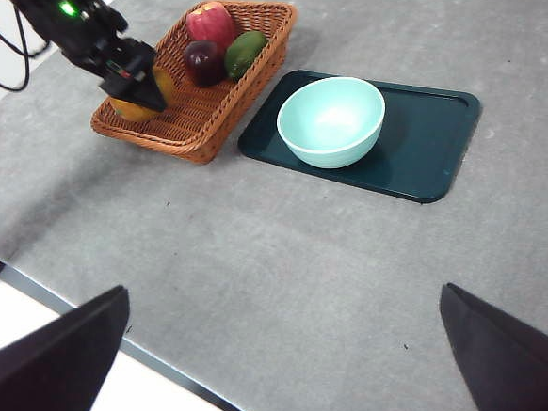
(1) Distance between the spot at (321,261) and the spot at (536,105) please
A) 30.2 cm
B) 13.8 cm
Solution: A) 30.2 cm
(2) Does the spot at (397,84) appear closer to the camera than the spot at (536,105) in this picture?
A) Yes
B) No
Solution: B) No
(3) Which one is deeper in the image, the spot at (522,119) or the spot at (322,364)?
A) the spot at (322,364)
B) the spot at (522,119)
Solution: B) the spot at (522,119)
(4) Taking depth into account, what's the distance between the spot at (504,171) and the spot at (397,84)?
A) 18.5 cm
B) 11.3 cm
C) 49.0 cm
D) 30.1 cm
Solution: A) 18.5 cm
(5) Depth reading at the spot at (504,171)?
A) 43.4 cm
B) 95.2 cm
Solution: A) 43.4 cm
